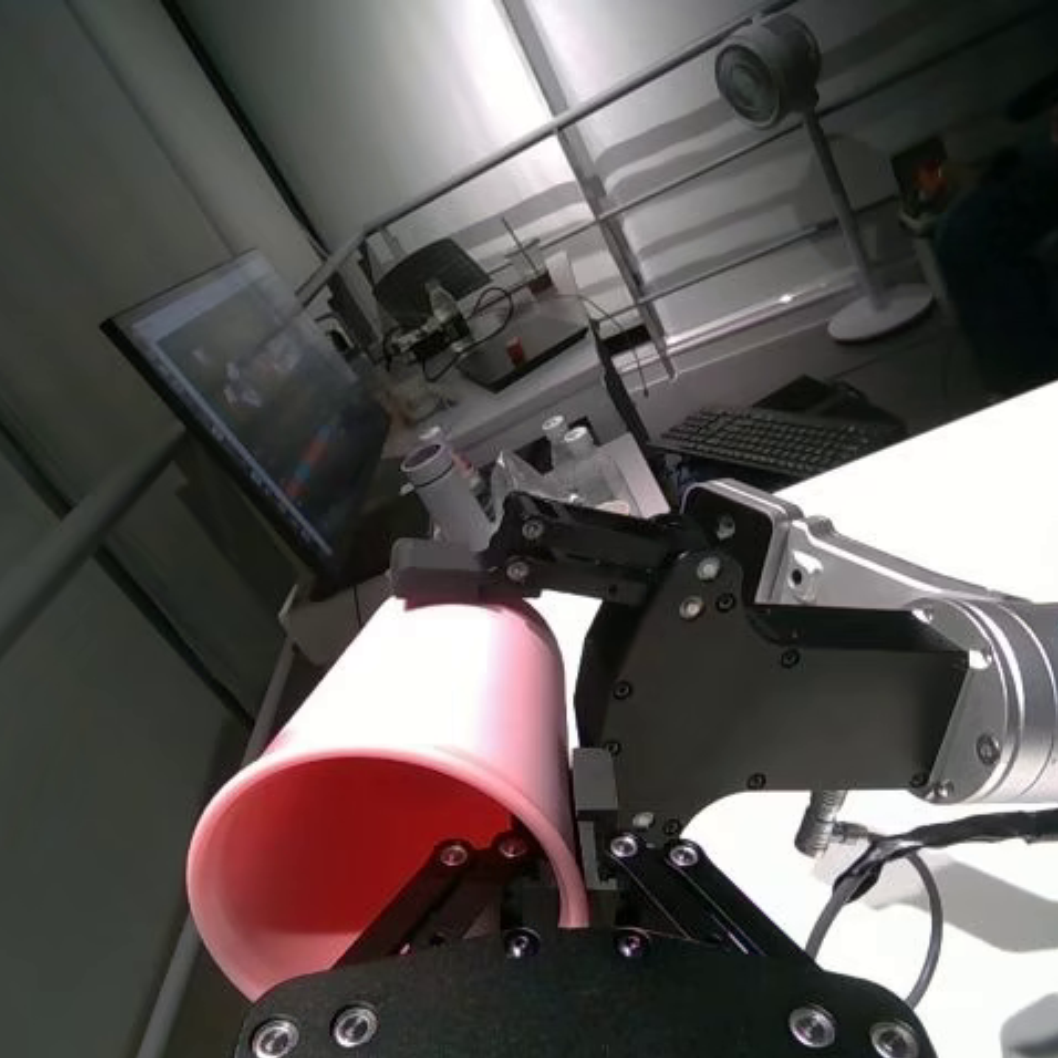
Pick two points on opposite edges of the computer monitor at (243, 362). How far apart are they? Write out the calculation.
True span ≈ 36.6 cm
Opposite edges: (177, 288), (364, 500)
Span in pixels = √((364 − 177)² + (500 − 288)²) = 283 px
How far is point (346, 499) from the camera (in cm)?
116.7
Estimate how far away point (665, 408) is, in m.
3.059
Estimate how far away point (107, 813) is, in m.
1.081
